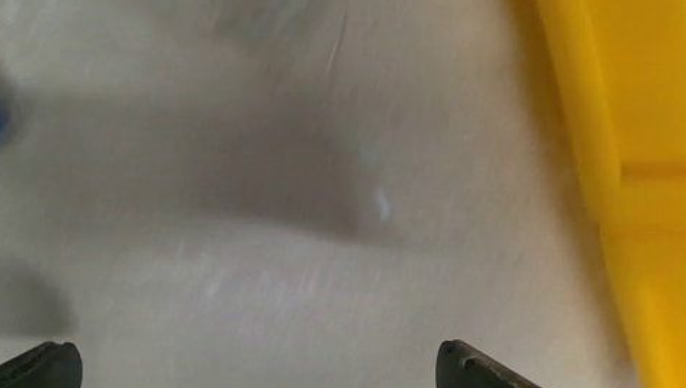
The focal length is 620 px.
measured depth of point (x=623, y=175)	14.9 cm.
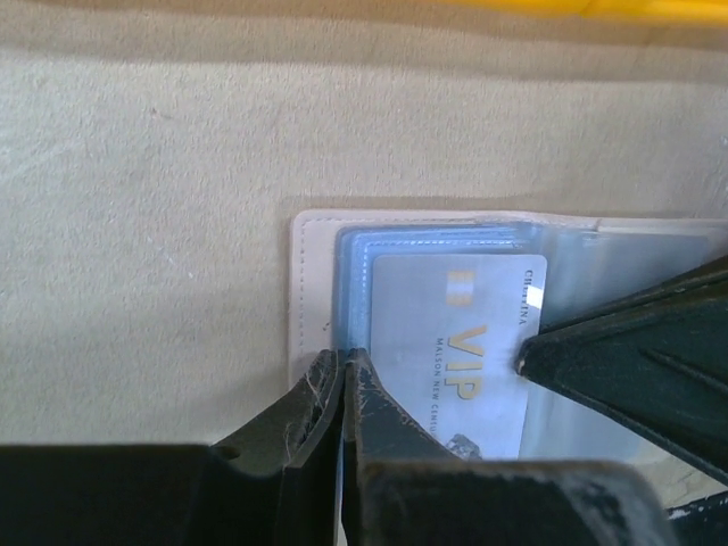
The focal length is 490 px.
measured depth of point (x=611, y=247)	18.1 cm.
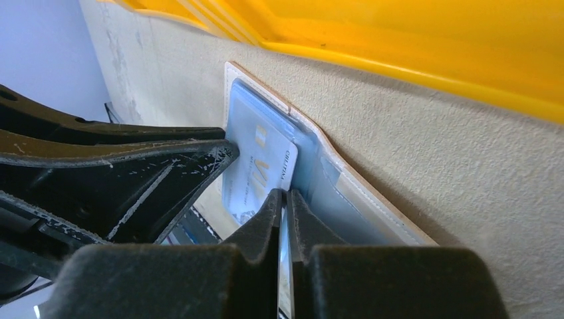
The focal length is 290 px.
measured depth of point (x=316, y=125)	12.6 cm.
